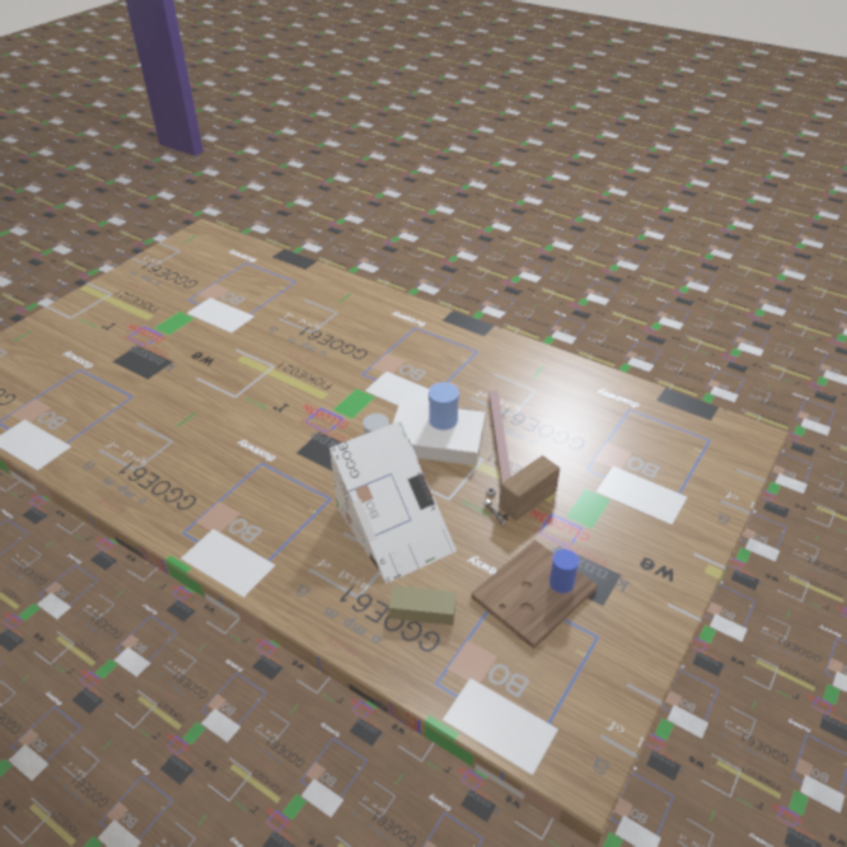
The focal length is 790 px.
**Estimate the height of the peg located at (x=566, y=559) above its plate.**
3.8 centimetres

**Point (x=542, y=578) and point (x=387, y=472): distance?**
19.3 centimetres

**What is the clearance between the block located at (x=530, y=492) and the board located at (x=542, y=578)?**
3.5 centimetres

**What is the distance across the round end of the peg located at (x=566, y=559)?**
2.5 centimetres

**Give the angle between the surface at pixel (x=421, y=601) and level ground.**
0°

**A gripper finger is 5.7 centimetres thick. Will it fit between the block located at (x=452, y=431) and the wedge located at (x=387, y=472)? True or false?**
false

